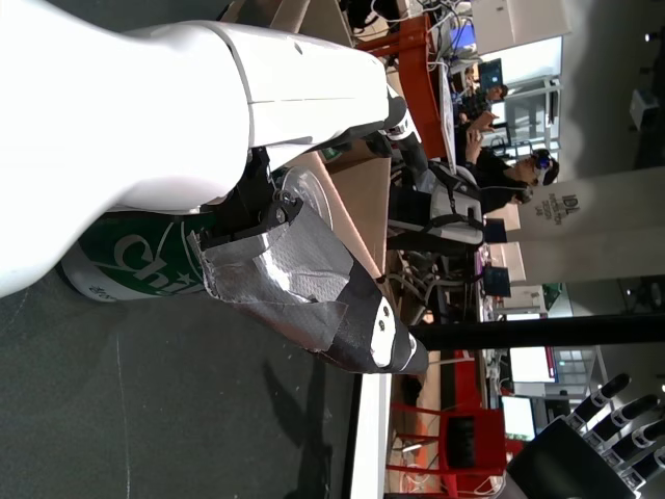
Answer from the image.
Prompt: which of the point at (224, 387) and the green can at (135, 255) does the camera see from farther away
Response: point at (224, 387)

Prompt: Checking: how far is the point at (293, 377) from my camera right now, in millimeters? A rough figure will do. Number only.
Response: 414

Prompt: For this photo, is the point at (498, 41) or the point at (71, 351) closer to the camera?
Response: point at (71, 351)

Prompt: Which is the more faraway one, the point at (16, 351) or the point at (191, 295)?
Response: point at (191, 295)

